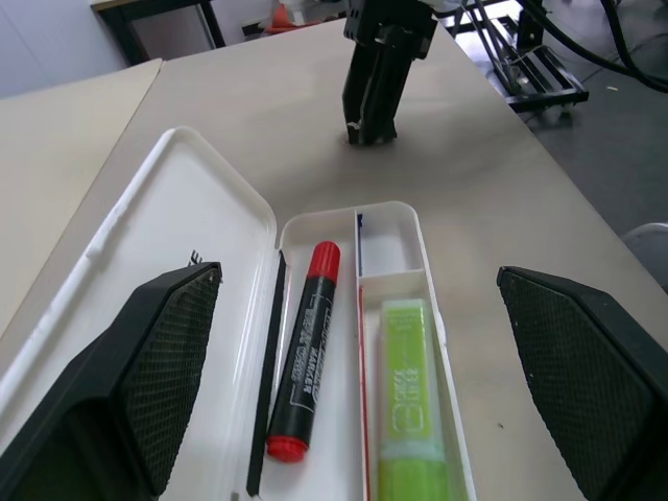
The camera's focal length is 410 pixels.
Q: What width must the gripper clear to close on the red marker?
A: approx. 1.6 cm
